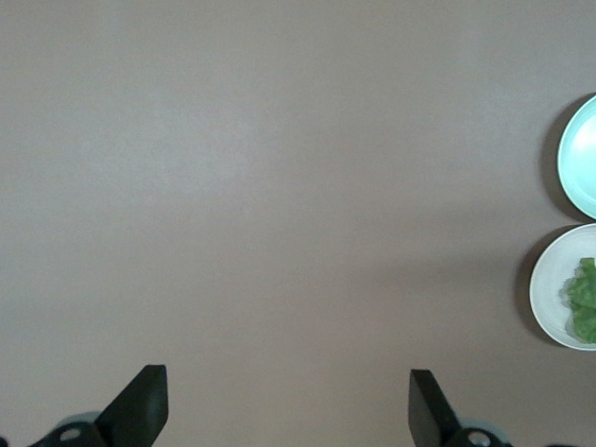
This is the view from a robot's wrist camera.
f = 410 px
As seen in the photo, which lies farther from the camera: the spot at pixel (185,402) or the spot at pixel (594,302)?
The spot at pixel (185,402).
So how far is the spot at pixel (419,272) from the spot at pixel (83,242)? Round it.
21in.
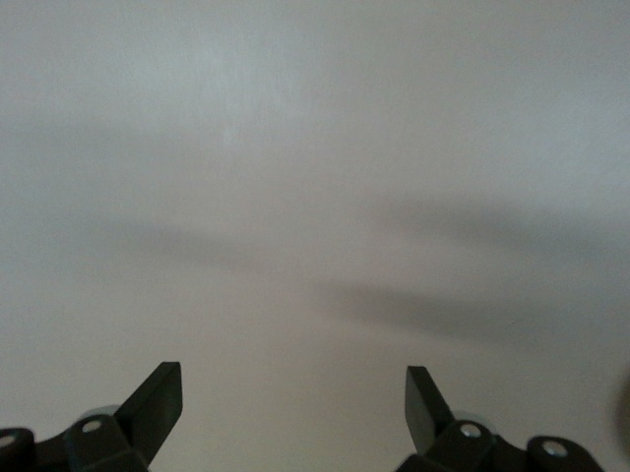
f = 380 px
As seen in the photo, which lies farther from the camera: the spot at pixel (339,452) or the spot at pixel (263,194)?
The spot at pixel (339,452).
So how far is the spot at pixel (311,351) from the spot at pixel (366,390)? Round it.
3in.
